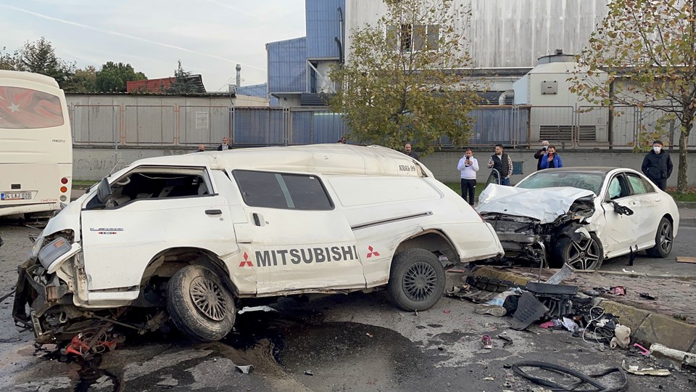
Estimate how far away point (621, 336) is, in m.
5.645
